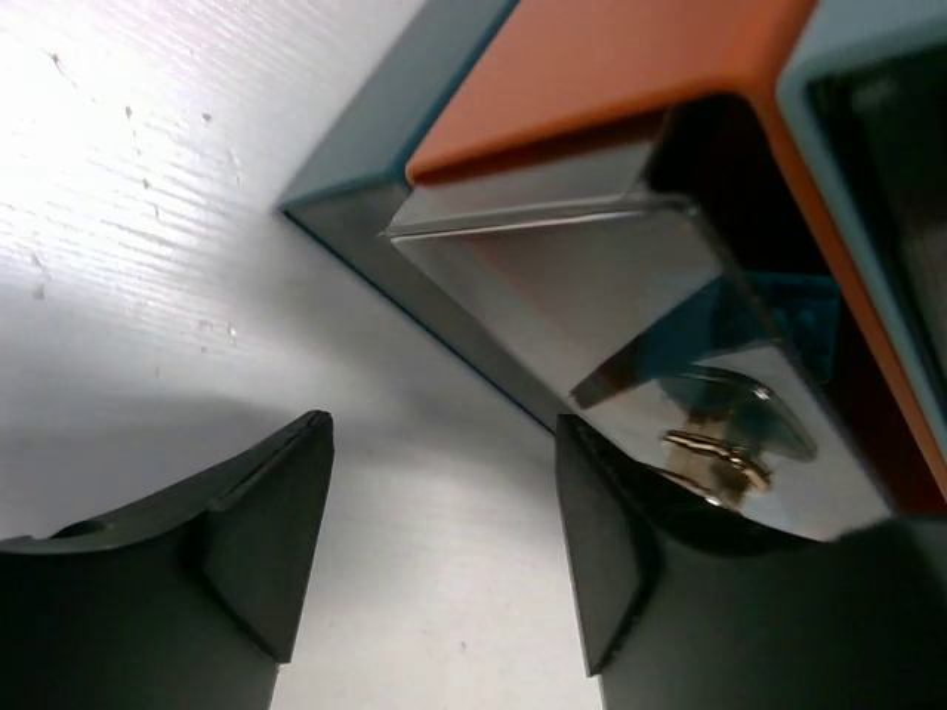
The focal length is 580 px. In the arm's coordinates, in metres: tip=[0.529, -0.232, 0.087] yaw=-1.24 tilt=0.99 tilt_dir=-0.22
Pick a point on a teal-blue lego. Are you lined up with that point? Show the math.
Teal-blue lego: at (777, 318)
Where the gripper would land if it went straight down: (331, 395)
Gap right in the picture ~ 0.001 m
Gap up in the picture ~ 0.028 m
Picture right, in the arm's axes = (cos(yaw), sin(yaw)) = (cos(-1.24), sin(-1.24)) = (0.325, -0.946)
Picture up, in the arm's axes = (-sin(yaw), cos(yaw)) = (0.946, 0.325)
Move = gap right * picture right + gap up * picture up = 0.001 * (0.325, -0.946) + 0.028 * (0.946, 0.325) = (0.027, 0.008) m
New position = tip + move = (0.529, -0.232) + (0.027, 0.008) = (0.556, -0.224) m
Length of the move = sqrt(0.027**2 + 0.008**2) = 0.028 m
Lined up (within 0.02 m)? 0.028 >= 0.02, so no
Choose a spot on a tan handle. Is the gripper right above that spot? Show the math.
Tan handle: at (718, 444)
Where the gripper would land if it went straight down: (331, 395)
Gap right in the picture ~ 0.028 m
Gap up in the picture ~ 0.002 m
Picture right, in the arm's axes = (cos(yaw), sin(yaw)) = (cos(-1.24), sin(-1.24)) = (0.325, -0.946)
Picture up, in the arm's axes = (-sin(yaw), cos(yaw)) = (0.946, 0.325)
Move = gap right * picture right + gap up * picture up = 0.028 * (0.325, -0.946) + 0.002 * (0.946, 0.325) = (0.011, -0.026) m
New position = tip + move = (0.529, -0.232) + (0.011, -0.026) = (0.540, -0.258) m
Length of the move = sqrt(0.011**2 + (-0.026)**2) = 0.028 m
Lined up (within 0.02 m)? 0.028 >= 0.02, so no
